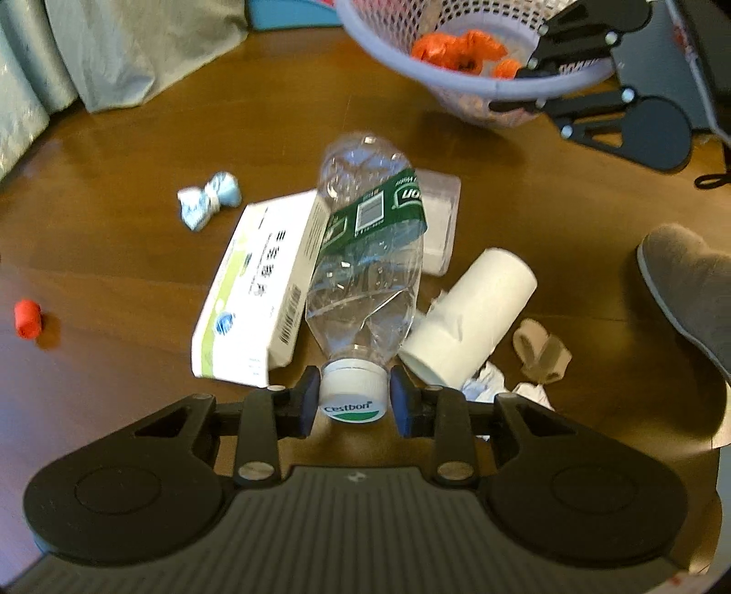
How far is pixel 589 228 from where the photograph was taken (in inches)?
11.18

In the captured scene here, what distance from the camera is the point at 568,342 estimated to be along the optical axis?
9.12 inches

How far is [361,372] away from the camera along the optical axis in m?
0.135

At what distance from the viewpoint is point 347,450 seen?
0.203 meters

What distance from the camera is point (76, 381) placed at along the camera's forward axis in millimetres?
215

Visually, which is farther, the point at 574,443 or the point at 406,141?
the point at 406,141

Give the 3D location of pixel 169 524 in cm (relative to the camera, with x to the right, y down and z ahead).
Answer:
(-3.3, 3.9, 4.1)

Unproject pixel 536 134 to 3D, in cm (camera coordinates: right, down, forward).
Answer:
(21.8, -19.9, 35.1)

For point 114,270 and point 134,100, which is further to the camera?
point 134,100

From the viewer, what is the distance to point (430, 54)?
0.244 meters

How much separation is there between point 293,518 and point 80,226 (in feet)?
1.388

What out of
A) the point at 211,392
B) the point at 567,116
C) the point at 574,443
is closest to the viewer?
the point at 574,443

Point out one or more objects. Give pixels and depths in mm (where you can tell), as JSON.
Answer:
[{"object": "blue wrapper", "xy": [210, 199], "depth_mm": 274}, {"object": "grey slipper", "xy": [685, 279]}, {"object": "white paper roll", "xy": [471, 315], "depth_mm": 209}, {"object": "red cap", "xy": [28, 318]}, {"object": "white medicine box", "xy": [261, 293], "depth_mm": 206}, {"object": "beige scrap", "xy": [539, 352], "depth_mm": 209}]

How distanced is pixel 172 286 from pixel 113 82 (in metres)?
0.436

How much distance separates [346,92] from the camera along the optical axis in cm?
38.5

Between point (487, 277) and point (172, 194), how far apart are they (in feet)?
1.022

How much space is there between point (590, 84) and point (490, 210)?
0.156 metres

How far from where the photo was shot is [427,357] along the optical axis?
198mm
